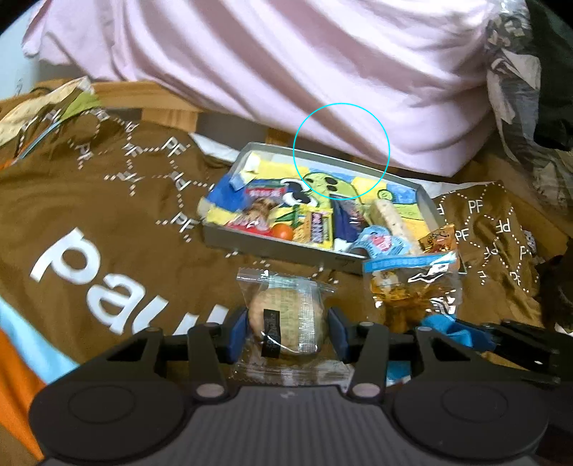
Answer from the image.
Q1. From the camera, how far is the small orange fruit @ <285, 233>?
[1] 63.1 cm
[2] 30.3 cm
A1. 2

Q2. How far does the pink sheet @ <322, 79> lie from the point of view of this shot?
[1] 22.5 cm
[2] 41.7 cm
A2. 2

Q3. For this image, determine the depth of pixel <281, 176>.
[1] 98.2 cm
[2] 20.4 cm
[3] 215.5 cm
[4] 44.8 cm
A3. 4

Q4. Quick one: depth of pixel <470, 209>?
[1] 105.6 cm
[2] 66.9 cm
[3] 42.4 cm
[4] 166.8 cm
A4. 3

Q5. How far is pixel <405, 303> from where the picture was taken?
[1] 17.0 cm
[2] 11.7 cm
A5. 1

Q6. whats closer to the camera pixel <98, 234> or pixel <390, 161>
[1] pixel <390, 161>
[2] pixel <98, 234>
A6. 2

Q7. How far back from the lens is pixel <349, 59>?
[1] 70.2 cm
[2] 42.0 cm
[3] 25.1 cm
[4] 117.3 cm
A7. 2

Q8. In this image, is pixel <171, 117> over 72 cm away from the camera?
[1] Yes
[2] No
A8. 2

